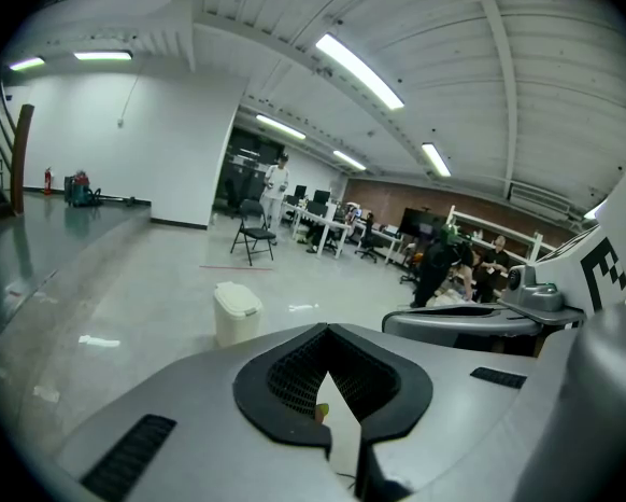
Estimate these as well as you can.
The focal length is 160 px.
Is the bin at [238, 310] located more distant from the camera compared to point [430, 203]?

No

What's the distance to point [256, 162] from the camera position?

4.74 m

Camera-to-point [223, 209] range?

4.48 m

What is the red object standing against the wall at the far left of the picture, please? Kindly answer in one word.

Extinguisher

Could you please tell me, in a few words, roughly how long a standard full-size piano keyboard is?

About 1.2 metres

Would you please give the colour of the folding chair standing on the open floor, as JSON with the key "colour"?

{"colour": "black"}

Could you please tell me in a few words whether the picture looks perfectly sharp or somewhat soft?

Somewhat soft and blurry

